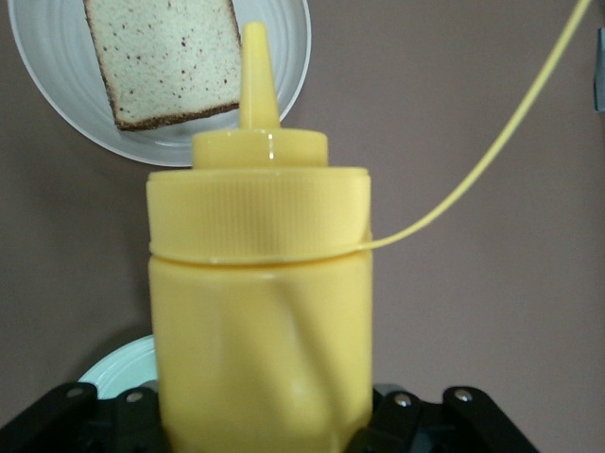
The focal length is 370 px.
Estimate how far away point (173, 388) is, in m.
0.088
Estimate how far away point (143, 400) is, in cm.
10.6
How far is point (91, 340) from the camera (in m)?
0.284
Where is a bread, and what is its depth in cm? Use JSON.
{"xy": [168, 54], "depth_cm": 26.2}
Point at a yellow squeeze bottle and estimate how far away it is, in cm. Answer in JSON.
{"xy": [261, 302], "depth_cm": 7.7}
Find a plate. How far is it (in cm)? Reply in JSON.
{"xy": [51, 33], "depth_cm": 24.7}
